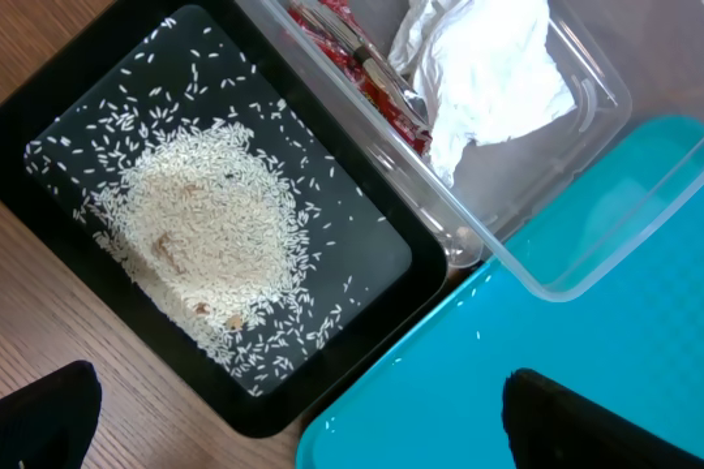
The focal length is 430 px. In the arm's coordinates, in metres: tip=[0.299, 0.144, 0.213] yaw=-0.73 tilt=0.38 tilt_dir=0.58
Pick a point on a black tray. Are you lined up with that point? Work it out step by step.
Black tray: pixel (46, 98)
Where the gripper would land: (272, 256)
Error right in the image ≈ -0.146 m
Error up in the image ≈ 0.107 m
Image right, in the arm's axes = (cos(yaw), sin(yaw)) = (cos(-0.73), sin(-0.73)) = (0.745, -0.667)
Image up, in the arm's axes = (-sin(yaw), cos(yaw)) = (0.667, 0.745)
Move = error right × image right + error up × image up = -0.146 × (0.745, -0.667) + 0.107 × (0.667, 0.745) = (-0.037, 0.177) m
Goal = tip + move = (0.299, 0.144) + (-0.037, 0.177) = (0.262, 0.321) m
Length of the move = √((-0.037)² + 0.177²) = 0.181 m
Lined up (within 0.02 m)? 0.181 ≥ 0.02, so no
